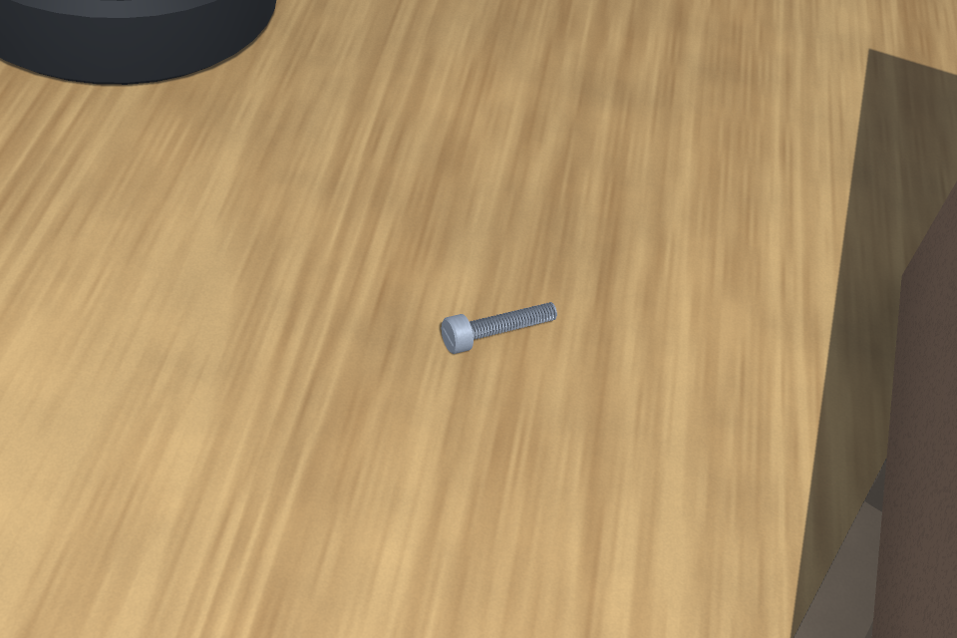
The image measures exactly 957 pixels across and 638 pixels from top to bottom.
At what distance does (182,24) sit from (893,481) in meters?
0.275

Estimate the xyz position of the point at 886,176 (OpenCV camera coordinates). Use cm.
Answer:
(15.5, -5.4, 48.5)

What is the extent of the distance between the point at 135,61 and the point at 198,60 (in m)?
0.023

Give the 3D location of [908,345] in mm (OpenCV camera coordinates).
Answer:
(137, 8, 406)

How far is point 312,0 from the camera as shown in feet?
1.648

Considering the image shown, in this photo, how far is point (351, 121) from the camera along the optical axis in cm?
45.8

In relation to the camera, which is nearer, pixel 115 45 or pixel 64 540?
pixel 64 540

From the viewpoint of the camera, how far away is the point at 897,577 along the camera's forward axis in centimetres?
34.0

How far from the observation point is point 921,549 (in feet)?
1.074

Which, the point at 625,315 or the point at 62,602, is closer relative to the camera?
the point at 62,602

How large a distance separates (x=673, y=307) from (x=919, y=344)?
0.077 meters

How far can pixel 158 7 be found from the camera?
1.412 ft

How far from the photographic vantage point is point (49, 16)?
424 mm

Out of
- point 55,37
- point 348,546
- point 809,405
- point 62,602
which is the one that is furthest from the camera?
point 55,37

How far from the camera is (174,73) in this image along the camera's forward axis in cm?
45.1

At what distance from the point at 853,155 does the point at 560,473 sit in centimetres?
20.3

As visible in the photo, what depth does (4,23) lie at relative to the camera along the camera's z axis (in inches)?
16.99

